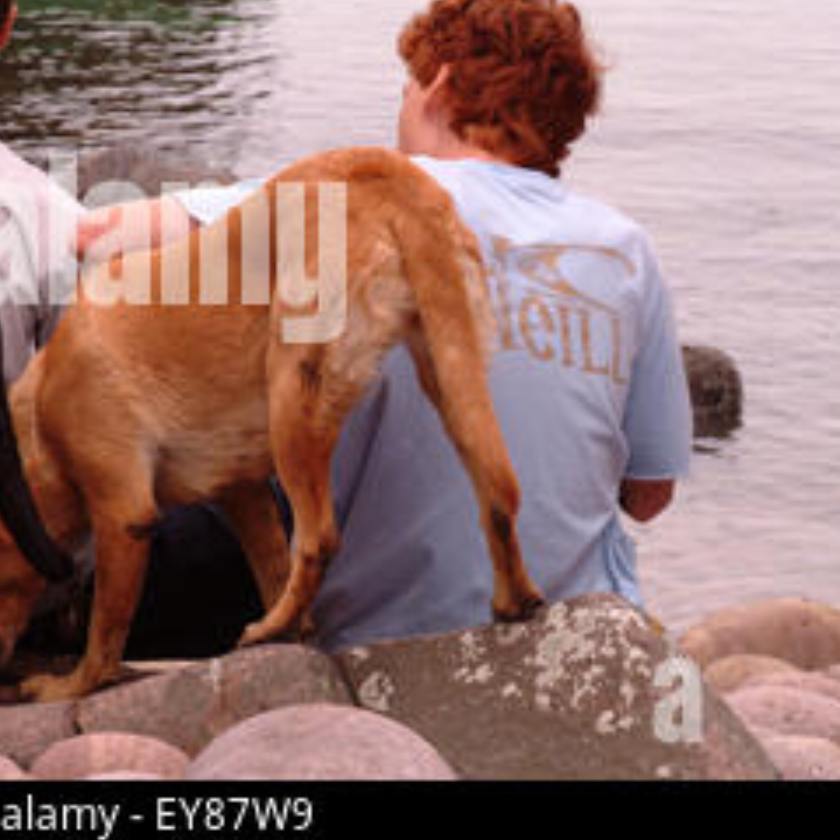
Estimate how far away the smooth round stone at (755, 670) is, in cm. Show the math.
Edges: (710, 683), (786, 661)
True span: about 22.8 cm
Apparent span = sqrt((786 - 710)^2 + (683 - 661)^2) = 79 px
Focal length: about 2200 px
Depth = focal length * true span / apparent span = 2200 * 22.8 / 79 = 634.9 cm
